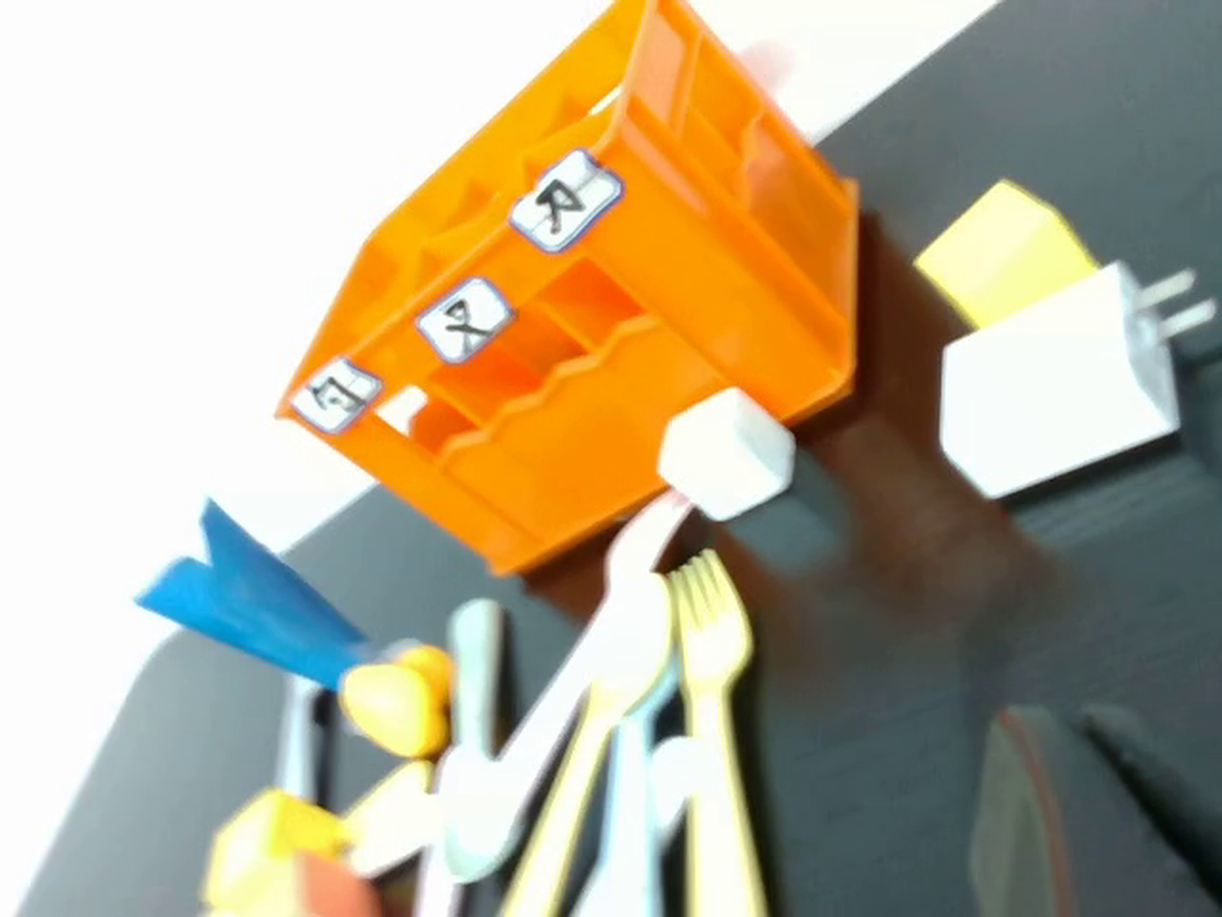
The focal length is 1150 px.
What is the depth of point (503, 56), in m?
0.56
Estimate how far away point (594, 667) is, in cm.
43.6
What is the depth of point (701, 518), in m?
0.45
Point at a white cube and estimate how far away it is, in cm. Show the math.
Location: (728, 453)
Opposite edges: (678, 414), (773, 494)
Size in the image = sqrt((773 - 678)**2 + (494 - 414)**2) = 124 px
Real size ~ 4.7 cm
Distance = focal length * real size / size in the image = 1150 * 4.7 / 124 = 43.6 cm
